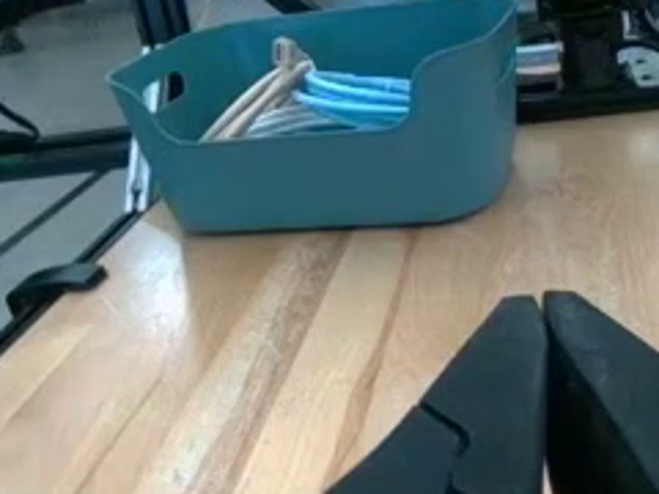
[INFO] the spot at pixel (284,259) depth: 590 mm
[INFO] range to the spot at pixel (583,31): 708 mm
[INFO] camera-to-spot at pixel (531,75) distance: 780 mm
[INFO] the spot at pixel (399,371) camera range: 440 mm
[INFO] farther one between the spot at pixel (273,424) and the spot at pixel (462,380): the spot at pixel (273,424)
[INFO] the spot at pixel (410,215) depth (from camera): 577 mm
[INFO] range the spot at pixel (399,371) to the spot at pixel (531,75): 429 mm
